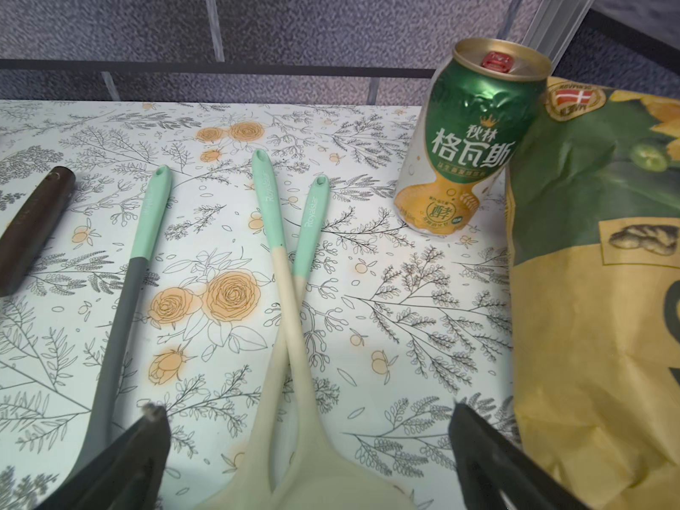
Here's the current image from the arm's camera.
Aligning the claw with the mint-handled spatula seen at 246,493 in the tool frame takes 2.8 cm left and 6.4 cm down.
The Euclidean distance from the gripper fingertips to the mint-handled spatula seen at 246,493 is 7.1 cm.
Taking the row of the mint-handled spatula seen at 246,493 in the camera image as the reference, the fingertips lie above it.
